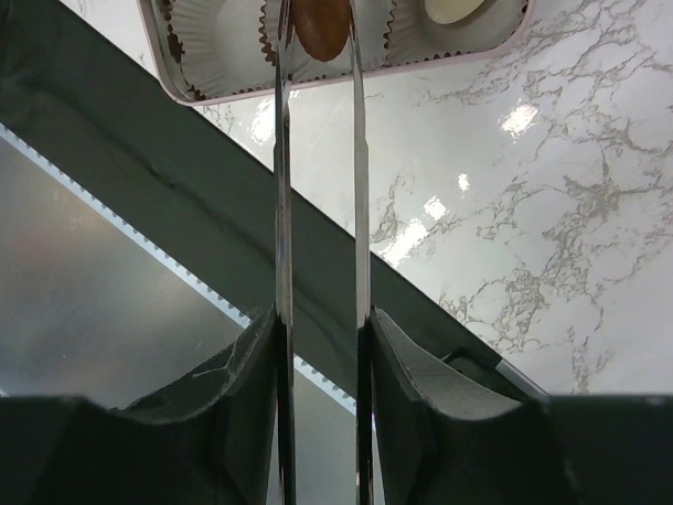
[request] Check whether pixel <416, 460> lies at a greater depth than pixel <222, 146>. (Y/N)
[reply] N
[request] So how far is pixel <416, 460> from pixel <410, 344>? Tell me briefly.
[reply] ~4.1 centimetres
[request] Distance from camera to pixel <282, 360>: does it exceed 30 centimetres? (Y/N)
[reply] N
